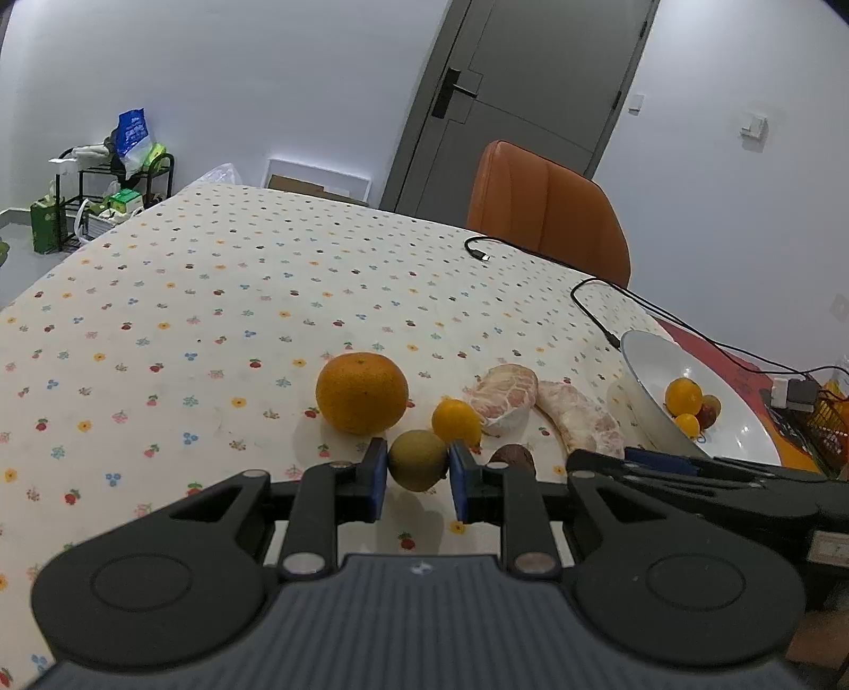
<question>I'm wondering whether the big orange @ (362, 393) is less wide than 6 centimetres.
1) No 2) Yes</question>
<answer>2) Yes</answer>
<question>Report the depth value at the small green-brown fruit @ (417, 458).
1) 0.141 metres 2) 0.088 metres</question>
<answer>1) 0.141 metres</answer>
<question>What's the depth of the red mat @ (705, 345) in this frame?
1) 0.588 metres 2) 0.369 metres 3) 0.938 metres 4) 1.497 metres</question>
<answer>1) 0.588 metres</answer>
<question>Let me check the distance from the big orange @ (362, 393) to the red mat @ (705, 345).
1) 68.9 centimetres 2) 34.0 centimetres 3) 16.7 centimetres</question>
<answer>1) 68.9 centimetres</answer>
